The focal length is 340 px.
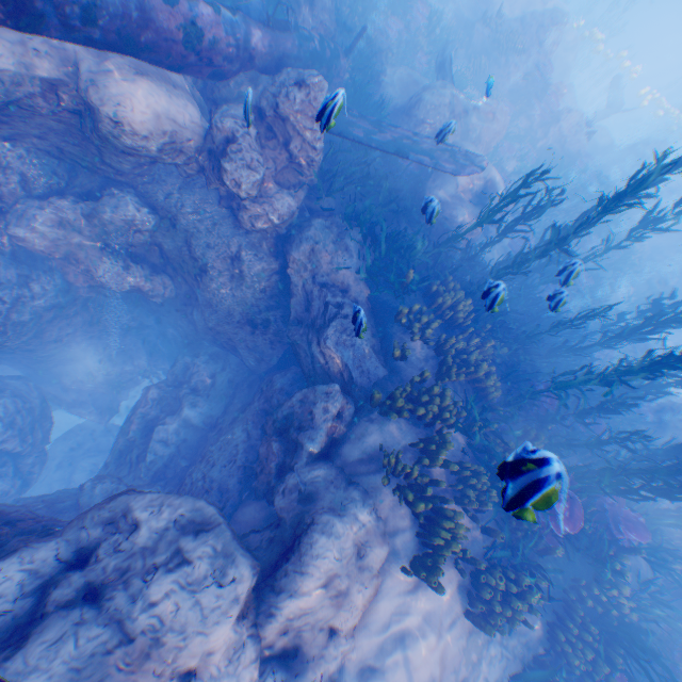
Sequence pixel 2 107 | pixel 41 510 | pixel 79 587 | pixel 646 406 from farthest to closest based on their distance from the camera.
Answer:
pixel 646 406 > pixel 41 510 > pixel 2 107 > pixel 79 587

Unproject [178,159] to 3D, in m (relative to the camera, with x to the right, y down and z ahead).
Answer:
(-3.59, -4.01, 7.52)

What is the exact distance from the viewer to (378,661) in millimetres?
5746

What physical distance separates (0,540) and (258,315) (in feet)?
21.9

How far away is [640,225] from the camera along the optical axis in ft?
32.1

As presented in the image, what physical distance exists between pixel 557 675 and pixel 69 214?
49.4 ft

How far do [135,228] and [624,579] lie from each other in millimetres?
14406

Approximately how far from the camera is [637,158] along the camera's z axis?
25109 millimetres

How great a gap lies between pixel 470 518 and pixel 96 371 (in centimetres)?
1418

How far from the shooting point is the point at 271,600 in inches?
214

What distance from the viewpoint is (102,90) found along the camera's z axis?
20.7 feet

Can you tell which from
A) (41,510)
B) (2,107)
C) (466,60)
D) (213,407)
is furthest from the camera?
(466,60)

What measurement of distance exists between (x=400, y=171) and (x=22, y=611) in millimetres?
13669

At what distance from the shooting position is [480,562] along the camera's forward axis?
681cm

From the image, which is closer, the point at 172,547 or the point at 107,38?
the point at 172,547

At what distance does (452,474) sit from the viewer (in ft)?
25.2

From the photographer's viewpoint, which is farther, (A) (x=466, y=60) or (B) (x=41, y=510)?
(A) (x=466, y=60)

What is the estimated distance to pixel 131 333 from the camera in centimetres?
1391

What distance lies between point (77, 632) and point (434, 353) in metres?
7.95

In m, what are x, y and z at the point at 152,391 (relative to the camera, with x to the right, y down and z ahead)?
(-6.12, 1.65, 11.09)

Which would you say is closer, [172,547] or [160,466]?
[172,547]

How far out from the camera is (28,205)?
785 centimetres

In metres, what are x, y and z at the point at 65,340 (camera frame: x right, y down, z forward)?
(-9.15, -0.02, 11.33)
